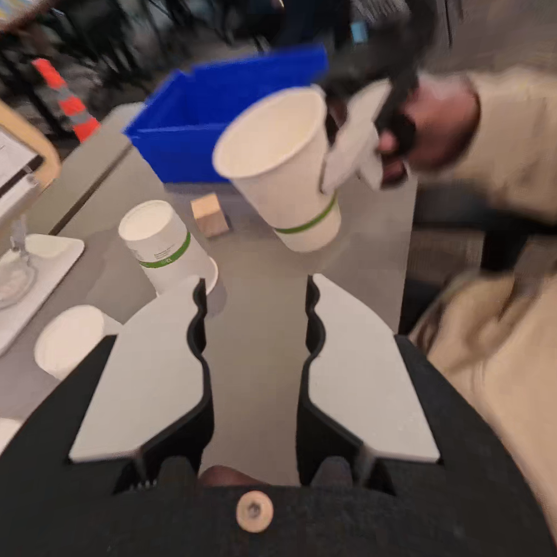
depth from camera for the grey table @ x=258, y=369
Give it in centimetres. Approx. 31.2 cm
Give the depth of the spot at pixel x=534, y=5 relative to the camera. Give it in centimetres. Approx. 234.5 cm
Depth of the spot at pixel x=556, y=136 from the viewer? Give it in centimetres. Approx. 31.7 cm
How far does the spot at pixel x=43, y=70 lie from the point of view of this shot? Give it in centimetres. Approx. 148.3 cm
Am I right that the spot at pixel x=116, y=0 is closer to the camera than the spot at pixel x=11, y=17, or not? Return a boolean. False
